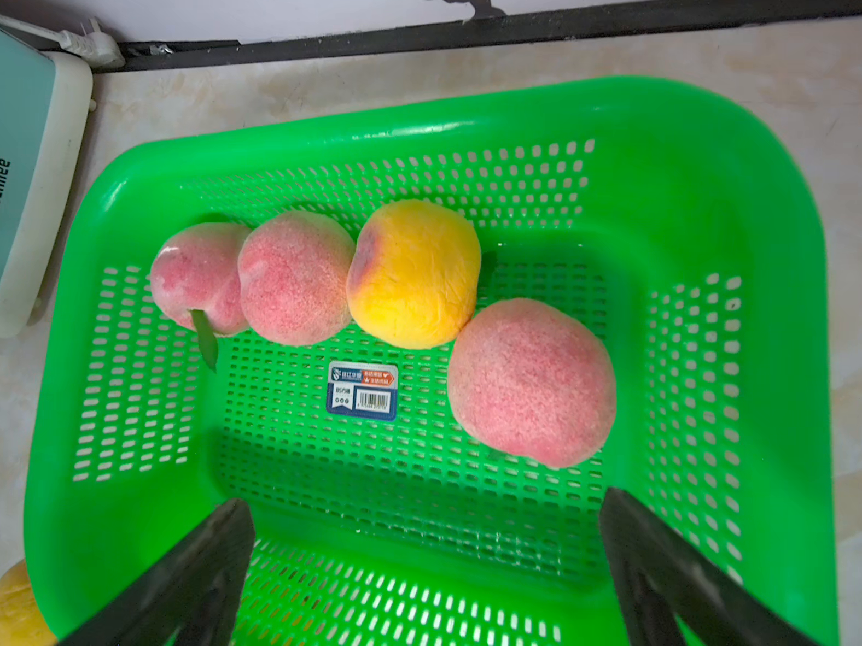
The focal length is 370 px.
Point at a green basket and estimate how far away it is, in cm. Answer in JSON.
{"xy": [636, 198], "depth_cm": 17.2}
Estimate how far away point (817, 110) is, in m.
0.198
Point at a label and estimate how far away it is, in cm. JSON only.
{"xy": [362, 385], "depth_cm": 26.0}
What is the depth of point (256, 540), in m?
0.257
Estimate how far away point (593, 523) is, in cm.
21.1
